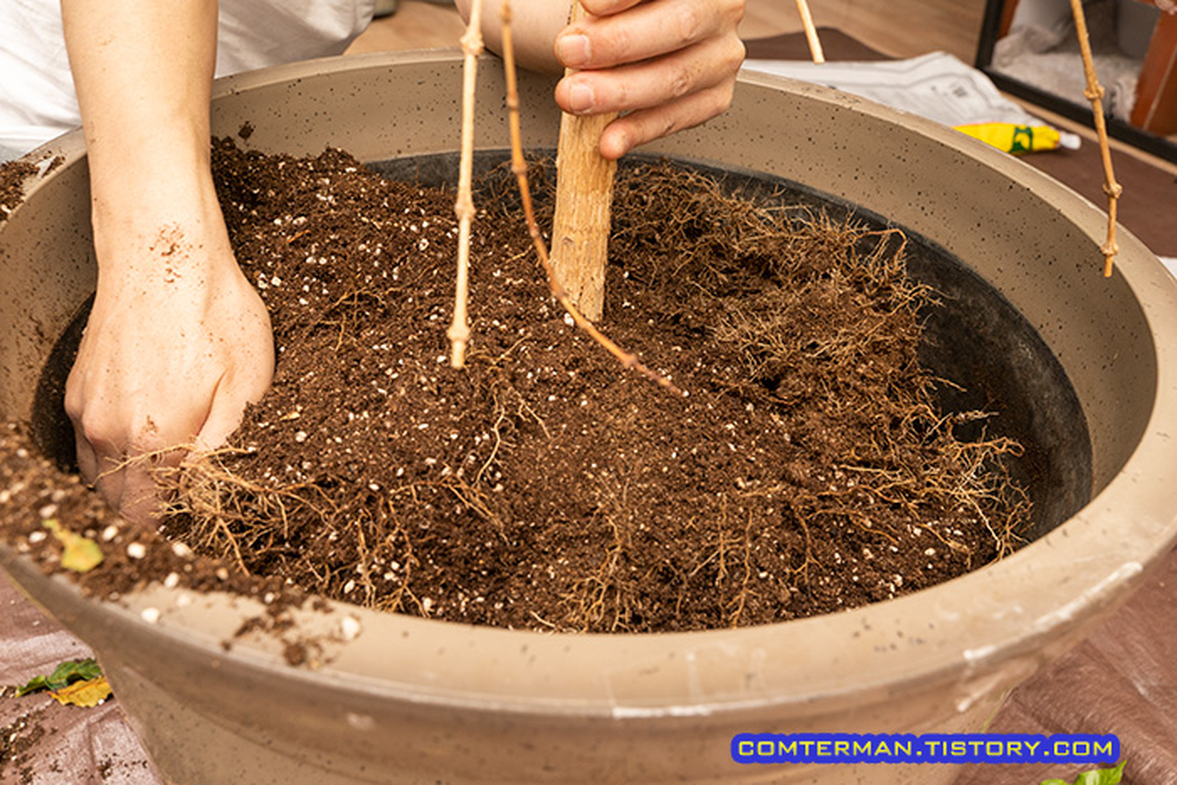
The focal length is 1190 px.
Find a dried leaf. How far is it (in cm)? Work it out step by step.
Position in the image: (64, 676)
Endpoints: (17, 691), (98, 664)
Span in the image = sqrt((98 - 17)**2 + (691 - 664)**2) = 85 px
Actual span ~ 4.4 cm
Depth = focal length * actual span / span in the image = 1190 * 4.4 / 85 = 61.6 cm
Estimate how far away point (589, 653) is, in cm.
34.6
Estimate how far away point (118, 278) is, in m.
0.484
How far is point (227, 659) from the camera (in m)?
0.343
